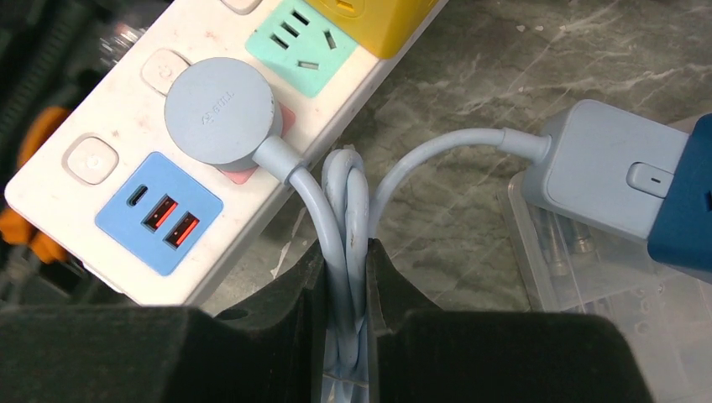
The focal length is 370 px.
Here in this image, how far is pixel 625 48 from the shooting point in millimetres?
209

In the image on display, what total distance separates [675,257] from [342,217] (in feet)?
0.389

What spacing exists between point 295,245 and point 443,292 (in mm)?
91

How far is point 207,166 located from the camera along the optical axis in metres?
0.135

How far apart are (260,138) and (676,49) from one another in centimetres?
24.1

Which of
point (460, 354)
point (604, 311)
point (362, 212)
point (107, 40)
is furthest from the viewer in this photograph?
point (604, 311)

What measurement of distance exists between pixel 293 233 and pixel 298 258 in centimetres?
1.5

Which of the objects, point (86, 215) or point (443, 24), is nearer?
point (86, 215)

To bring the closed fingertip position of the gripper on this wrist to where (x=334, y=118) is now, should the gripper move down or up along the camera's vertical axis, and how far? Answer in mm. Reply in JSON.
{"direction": "up", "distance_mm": 50}

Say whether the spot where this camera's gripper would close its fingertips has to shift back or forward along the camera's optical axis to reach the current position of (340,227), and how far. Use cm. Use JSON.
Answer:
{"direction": "back", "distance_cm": 2.3}

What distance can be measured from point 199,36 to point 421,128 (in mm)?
124

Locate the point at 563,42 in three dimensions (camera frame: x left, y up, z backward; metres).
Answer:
(-0.117, 0.091, -0.209)

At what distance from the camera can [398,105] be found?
0.696 feet

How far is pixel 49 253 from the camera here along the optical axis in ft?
0.614

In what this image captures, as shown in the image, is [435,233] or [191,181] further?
[435,233]

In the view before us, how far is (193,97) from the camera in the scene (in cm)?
11.8

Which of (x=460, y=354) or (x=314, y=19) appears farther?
(x=314, y=19)

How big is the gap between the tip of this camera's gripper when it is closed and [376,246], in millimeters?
22

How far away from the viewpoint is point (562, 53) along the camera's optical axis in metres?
0.209

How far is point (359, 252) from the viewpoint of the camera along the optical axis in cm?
12.4

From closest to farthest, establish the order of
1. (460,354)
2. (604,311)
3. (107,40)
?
(460,354) < (107,40) < (604,311)

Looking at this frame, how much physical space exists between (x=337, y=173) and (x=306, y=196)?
0.014 meters

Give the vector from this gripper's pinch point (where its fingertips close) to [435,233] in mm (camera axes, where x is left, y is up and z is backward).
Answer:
(-48, -1, -63)

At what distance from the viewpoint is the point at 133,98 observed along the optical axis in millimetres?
135

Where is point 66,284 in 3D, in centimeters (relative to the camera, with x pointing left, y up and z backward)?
(15.7, -4.5, -19.1)

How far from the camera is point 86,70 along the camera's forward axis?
0.191m

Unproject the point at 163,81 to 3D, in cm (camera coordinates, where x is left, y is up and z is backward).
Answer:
(7.4, 4.4, -13.5)
